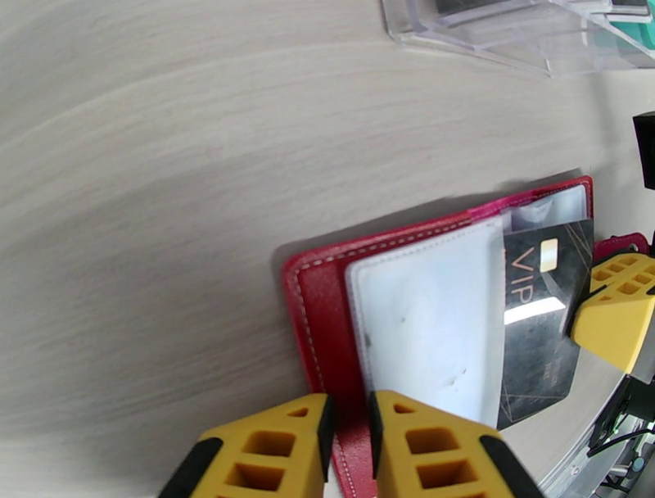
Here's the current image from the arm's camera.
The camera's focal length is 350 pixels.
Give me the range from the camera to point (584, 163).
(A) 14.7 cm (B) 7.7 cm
(A)
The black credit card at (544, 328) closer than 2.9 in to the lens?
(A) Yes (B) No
(B)
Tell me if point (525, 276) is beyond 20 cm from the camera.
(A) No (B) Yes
(A)
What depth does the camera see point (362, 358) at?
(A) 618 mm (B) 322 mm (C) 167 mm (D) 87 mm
(D)
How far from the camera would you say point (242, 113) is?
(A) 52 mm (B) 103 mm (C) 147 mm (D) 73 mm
(D)
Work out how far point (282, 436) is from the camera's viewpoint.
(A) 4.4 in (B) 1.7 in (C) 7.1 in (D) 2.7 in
(D)
